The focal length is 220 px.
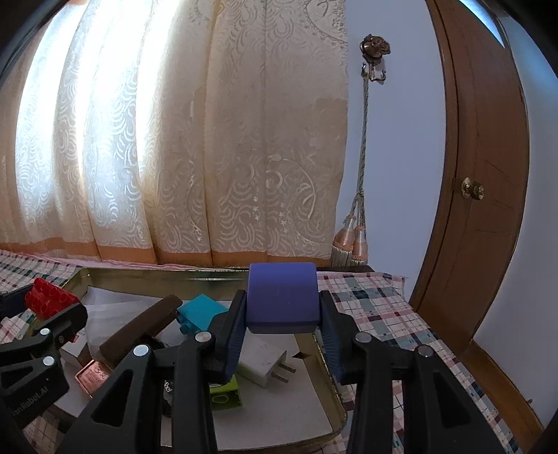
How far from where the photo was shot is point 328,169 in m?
0.305

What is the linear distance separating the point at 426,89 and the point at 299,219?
0.461m

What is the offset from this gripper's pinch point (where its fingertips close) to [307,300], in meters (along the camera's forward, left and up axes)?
(-0.021, -0.013, 0.005)

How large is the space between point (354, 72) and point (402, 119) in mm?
143

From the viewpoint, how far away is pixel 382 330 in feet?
0.753

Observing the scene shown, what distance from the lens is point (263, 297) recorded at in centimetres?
11.0

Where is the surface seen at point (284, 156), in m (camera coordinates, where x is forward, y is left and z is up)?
(0.289, -0.004, 0.119)

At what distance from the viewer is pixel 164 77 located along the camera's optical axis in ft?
0.703

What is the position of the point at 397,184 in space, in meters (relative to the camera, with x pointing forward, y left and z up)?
(0.402, -0.250, 0.120)

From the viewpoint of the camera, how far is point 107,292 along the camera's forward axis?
217mm

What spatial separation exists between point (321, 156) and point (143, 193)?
0.932 ft

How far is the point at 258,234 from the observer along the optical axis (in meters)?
0.336

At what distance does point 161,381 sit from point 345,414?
0.104 meters

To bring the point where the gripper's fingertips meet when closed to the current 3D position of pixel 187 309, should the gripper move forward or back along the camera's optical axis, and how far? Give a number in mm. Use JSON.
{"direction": "forward", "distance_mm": 61}

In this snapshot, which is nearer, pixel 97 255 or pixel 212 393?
pixel 212 393

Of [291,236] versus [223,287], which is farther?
[291,236]

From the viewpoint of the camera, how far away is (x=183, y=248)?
1.077 ft

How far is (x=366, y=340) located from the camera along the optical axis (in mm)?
72

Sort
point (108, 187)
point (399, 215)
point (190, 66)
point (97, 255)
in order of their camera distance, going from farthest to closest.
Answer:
point (399, 215)
point (97, 255)
point (108, 187)
point (190, 66)

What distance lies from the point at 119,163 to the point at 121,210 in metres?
0.077

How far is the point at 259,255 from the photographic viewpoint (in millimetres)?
354

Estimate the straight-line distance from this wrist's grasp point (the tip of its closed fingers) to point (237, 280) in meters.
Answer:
0.134

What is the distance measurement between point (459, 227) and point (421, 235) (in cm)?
17.8

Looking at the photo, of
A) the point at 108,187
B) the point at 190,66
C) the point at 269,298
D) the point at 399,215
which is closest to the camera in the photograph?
the point at 269,298

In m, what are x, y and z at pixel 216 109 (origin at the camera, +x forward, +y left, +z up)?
(0.245, 0.090, 0.181)

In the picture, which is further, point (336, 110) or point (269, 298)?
point (336, 110)

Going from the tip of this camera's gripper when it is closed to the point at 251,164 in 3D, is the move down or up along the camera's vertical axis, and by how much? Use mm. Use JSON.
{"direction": "up", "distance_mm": 142}
